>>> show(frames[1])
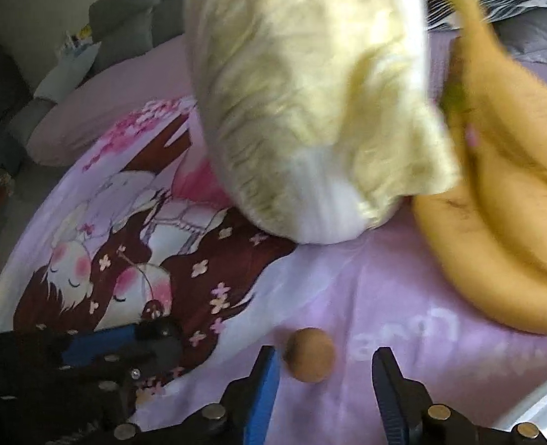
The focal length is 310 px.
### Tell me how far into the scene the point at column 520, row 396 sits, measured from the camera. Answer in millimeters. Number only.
94

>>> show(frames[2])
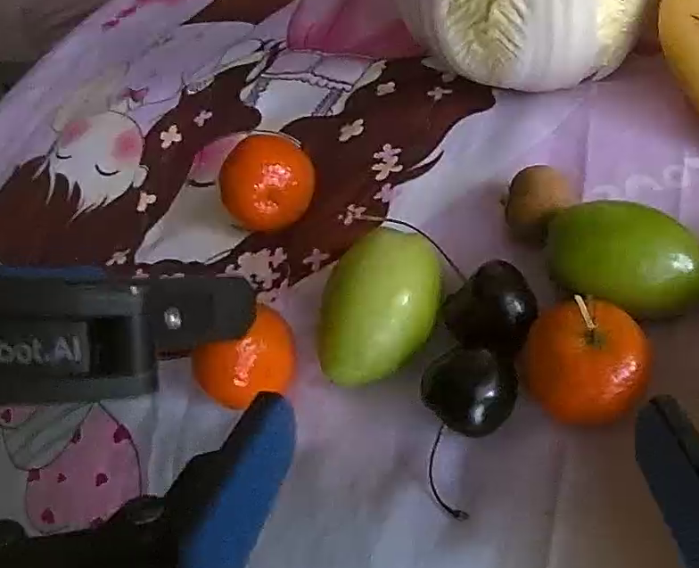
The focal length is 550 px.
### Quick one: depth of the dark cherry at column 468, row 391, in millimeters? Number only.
152

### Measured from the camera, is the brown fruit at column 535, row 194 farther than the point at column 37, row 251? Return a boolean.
False

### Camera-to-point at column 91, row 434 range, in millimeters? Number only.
209

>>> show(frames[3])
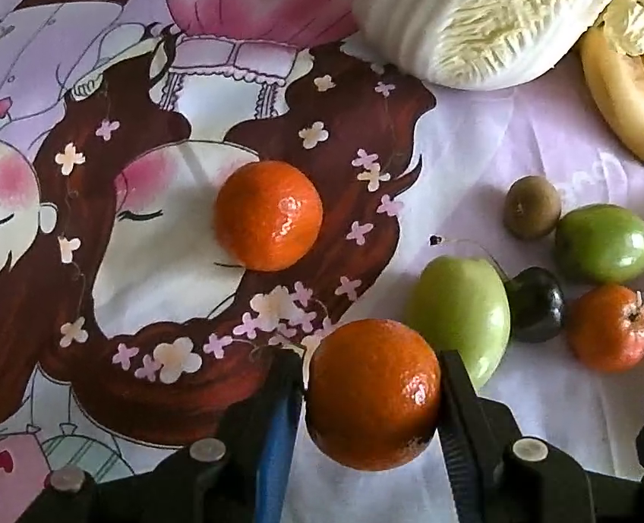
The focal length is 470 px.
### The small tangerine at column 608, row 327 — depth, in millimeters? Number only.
158

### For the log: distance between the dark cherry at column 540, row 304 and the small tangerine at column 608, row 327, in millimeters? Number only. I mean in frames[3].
31

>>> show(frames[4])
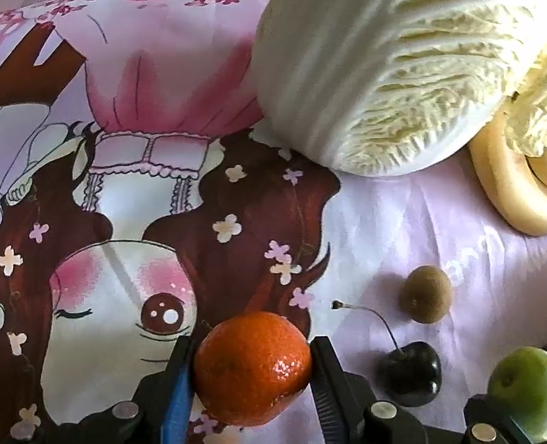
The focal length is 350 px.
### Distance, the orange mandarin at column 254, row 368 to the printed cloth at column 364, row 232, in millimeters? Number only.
100

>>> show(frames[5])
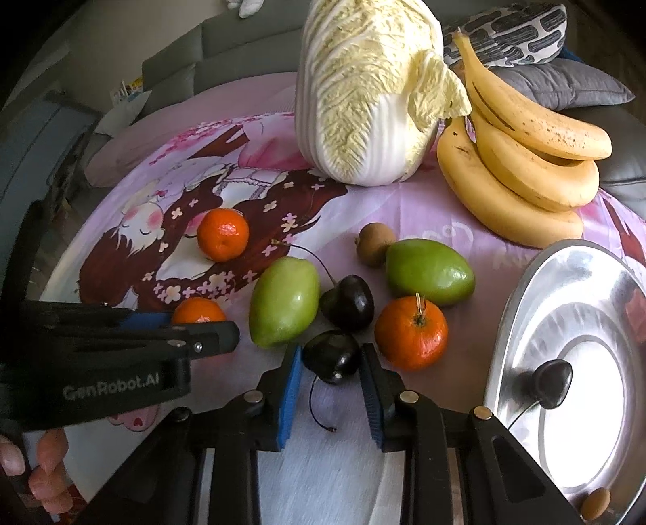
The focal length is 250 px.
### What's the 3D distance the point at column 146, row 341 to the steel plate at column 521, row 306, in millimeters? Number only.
160

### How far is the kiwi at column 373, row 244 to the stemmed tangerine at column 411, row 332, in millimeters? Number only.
61

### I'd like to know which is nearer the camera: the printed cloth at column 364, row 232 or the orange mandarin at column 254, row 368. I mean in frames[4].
orange mandarin

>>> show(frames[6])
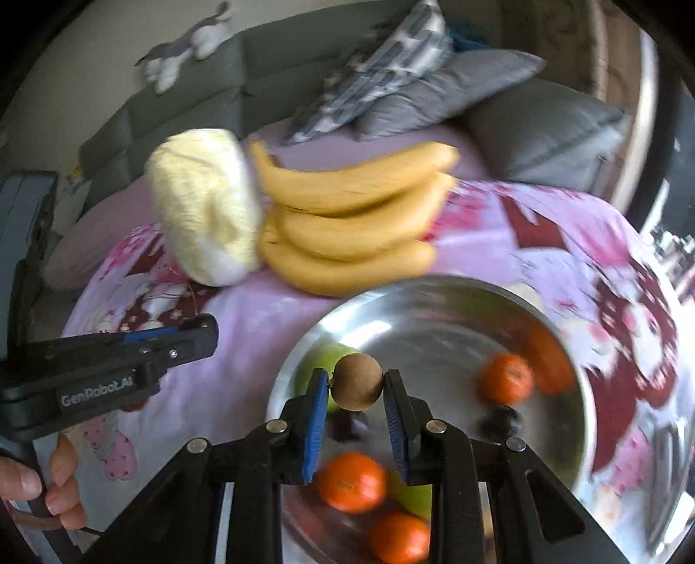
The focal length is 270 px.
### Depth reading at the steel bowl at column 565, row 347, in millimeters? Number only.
152

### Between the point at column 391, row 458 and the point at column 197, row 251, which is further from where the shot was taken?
point at column 197, row 251

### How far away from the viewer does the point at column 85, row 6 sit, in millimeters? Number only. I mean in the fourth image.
234

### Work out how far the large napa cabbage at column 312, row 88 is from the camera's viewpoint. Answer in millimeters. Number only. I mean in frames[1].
92

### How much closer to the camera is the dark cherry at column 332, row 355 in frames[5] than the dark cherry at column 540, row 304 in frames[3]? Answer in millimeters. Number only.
54

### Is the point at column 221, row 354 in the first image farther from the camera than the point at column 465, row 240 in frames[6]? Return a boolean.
False

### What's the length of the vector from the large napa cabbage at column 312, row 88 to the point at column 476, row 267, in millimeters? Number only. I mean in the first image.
105

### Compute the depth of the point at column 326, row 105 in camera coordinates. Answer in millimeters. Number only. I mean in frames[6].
410

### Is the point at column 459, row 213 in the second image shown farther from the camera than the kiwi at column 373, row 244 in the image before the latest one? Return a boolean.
True

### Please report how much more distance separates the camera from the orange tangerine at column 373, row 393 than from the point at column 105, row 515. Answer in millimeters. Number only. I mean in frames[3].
28

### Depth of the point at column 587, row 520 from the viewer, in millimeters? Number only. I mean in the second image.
135

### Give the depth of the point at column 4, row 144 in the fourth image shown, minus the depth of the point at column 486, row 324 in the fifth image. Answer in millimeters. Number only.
28

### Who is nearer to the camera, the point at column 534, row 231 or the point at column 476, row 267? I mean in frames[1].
point at column 534, row 231

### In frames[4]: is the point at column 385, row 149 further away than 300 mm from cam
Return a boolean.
False

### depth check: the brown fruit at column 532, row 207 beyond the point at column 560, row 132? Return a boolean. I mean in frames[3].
False

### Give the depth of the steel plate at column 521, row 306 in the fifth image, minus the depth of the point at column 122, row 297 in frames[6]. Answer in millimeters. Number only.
-210

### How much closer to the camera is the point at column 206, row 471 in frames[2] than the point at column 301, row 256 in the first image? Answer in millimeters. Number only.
98

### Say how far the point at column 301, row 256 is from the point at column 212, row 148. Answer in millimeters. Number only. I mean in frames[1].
86

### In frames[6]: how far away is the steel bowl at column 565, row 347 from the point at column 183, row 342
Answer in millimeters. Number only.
264

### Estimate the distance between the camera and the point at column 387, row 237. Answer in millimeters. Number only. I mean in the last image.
221

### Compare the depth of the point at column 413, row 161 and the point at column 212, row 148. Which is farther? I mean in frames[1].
point at column 212, row 148

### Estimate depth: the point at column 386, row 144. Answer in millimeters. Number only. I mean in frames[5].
145

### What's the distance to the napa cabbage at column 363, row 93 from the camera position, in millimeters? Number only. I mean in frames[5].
116

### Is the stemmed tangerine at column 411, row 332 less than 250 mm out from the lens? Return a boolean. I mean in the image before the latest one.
True

